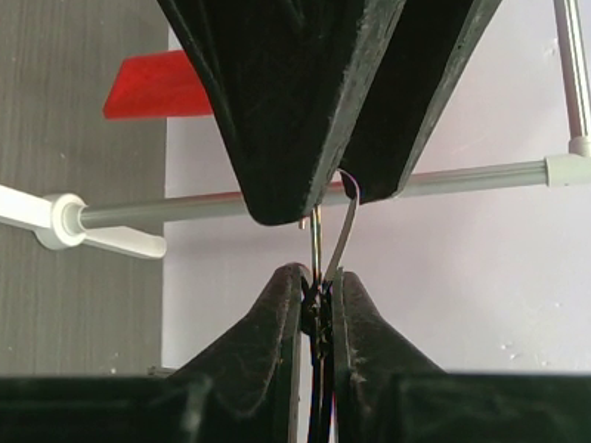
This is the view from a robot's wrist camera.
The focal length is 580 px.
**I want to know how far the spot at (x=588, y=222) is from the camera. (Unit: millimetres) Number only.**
688

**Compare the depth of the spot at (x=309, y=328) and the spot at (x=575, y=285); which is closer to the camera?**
spot at (x=309, y=328)

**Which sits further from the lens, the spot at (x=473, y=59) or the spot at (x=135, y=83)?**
spot at (x=473, y=59)

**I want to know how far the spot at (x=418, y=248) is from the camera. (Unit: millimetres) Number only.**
749

